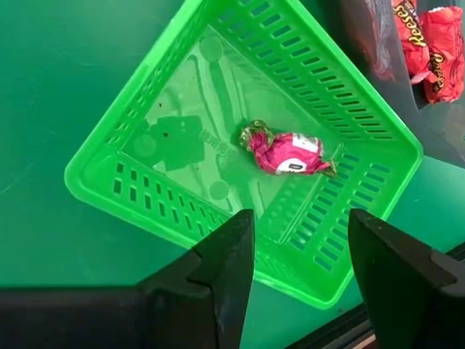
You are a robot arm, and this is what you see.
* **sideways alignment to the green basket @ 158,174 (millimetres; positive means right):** -71
